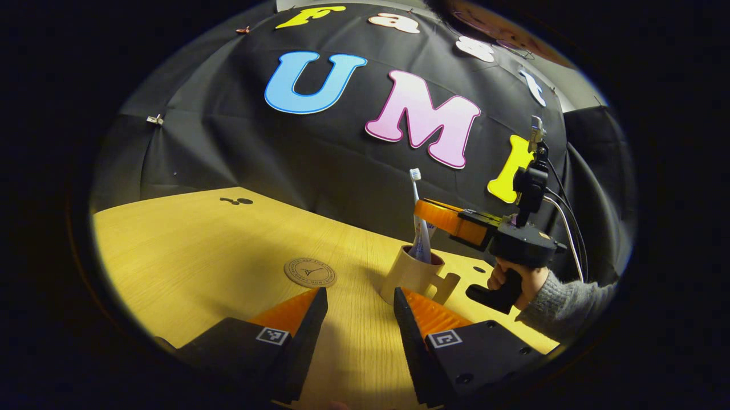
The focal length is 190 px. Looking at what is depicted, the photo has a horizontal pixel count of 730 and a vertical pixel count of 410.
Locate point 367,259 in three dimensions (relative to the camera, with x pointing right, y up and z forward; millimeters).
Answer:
(10, -139, 428)

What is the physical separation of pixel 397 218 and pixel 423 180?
173 mm

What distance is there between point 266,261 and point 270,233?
12.8 cm

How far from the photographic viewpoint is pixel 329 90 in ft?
1.499

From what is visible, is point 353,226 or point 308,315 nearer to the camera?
point 308,315

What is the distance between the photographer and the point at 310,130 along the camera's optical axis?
0.513m

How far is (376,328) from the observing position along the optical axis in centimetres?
20.4

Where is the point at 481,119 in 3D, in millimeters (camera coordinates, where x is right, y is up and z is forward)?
(424, 367, 480)

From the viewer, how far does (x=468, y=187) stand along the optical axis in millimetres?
563

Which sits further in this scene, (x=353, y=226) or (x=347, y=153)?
(x=353, y=226)

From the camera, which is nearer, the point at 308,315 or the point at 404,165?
the point at 308,315

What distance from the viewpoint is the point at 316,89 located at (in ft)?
1.482

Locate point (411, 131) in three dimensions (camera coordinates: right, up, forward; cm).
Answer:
(15.0, 27.6, 51.0)

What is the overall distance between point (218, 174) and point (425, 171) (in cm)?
77.6

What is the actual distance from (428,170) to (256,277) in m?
0.560

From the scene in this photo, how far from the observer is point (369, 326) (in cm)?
20.5

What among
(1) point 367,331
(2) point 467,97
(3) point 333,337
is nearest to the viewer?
(3) point 333,337

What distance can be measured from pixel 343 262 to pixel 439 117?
567 mm

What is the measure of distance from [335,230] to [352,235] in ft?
0.184

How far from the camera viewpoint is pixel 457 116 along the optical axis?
0.483 metres

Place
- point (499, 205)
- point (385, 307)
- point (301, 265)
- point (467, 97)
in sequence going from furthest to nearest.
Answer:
point (499, 205)
point (467, 97)
point (301, 265)
point (385, 307)

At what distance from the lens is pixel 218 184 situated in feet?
1.830

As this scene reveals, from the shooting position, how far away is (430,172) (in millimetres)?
555
